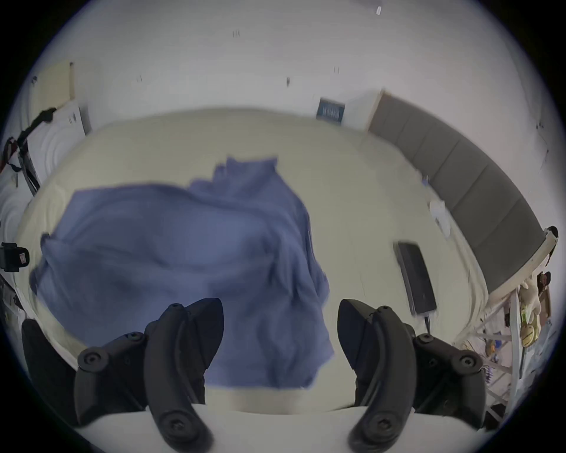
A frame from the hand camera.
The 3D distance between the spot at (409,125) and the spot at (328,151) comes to 21 inches.
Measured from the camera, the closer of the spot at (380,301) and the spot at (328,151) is the spot at (380,301).
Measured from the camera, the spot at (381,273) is 10 inches away.
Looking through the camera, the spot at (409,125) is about 22 inches away.
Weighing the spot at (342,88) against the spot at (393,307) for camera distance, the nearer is the spot at (393,307).
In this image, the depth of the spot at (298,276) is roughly 9 inches.
